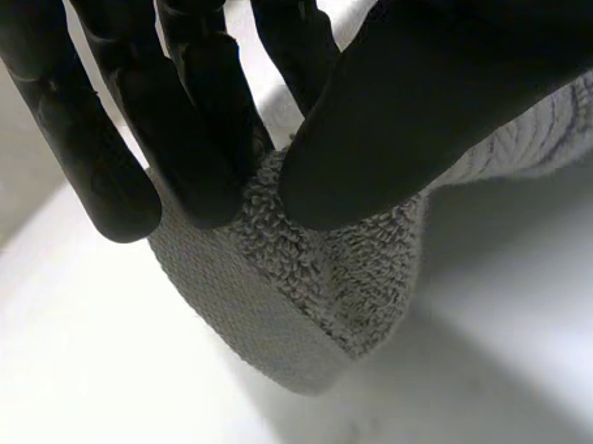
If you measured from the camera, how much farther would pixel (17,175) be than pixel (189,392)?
Approximately 33.3 cm.
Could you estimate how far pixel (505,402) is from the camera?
Approximately 21.8 cm.
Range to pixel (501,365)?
Approximately 22.8 cm.
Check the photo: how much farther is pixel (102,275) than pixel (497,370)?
Approximately 20.3 cm.
